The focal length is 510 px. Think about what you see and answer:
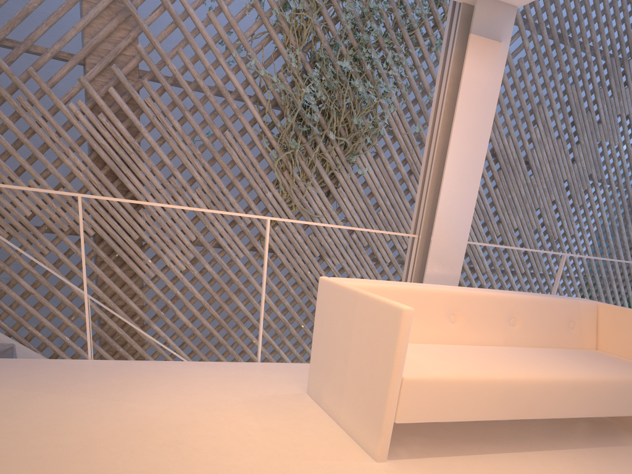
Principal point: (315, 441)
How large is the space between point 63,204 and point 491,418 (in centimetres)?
245

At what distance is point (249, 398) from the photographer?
1.47m

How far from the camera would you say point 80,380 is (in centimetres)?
145

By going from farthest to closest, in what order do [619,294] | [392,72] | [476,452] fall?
[619,294]
[392,72]
[476,452]

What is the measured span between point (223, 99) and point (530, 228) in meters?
2.59

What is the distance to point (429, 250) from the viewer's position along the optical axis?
71.0 inches

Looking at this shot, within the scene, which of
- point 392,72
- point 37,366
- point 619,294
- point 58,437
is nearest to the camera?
point 58,437

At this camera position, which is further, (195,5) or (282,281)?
(282,281)

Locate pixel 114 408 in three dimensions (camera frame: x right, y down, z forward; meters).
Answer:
(-0.51, -0.08, 1.28)

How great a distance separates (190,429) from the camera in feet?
3.97

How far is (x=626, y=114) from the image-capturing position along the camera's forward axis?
394 centimetres

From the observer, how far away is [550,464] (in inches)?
49.8

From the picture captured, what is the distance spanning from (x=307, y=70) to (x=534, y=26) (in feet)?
5.48

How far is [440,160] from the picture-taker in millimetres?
1762

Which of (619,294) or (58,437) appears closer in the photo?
(58,437)

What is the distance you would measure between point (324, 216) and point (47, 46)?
229 centimetres

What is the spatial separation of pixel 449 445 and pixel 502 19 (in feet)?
4.47

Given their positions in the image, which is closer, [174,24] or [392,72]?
[174,24]

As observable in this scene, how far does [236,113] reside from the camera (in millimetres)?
2751

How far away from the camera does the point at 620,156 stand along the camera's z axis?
411cm

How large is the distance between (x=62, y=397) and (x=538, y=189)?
12.8 feet

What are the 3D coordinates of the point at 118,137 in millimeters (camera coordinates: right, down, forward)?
(-994, -1528, 2553)

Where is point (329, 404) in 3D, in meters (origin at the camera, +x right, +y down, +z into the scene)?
(0.04, -0.10, 1.40)
